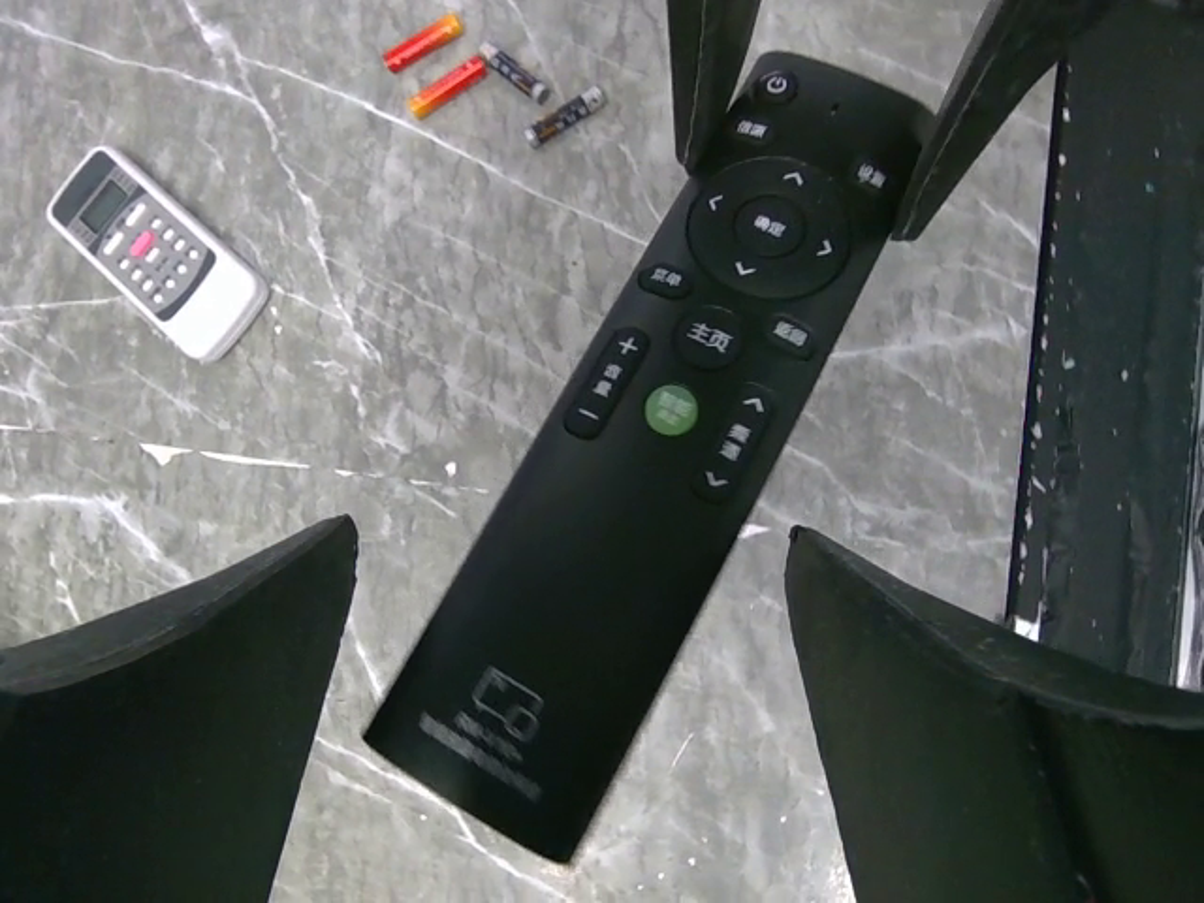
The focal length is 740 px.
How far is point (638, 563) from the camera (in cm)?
12.1
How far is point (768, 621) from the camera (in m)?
0.33
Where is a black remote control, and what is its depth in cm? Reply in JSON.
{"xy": [523, 691], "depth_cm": 11.7}
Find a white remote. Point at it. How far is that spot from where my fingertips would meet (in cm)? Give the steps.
Where the fingertips would meet: pixel (570, 544), depth: about 14.9 cm
White remote: pixel (170, 264), depth: about 37.6 cm
Forward = object depth - fingertip depth = 37.6 - 14.9 = 22.7 cm
Right of the fingertips: about -21.5 cm
Down from the fingertips: about -11.7 cm
Straight-line distance = sqrt(forward^2 + right^2 + down^2) = sqrt(22.7^2 + (-21.5)^2 + (-11.7)^2) = 33.4 cm
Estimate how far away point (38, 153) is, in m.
0.42
